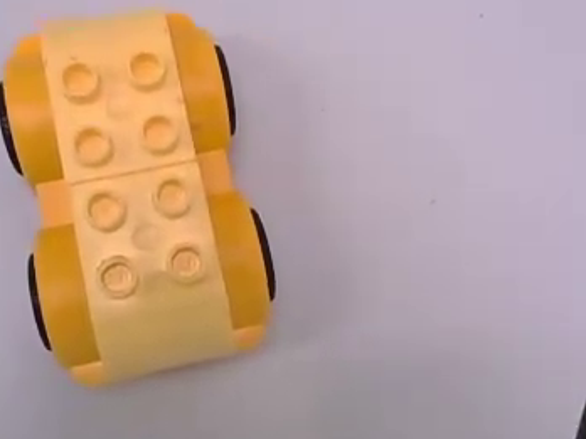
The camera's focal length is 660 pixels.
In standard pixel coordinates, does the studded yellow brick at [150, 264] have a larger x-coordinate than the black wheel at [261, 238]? no
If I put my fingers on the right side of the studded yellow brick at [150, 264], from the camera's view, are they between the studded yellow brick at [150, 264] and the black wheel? yes
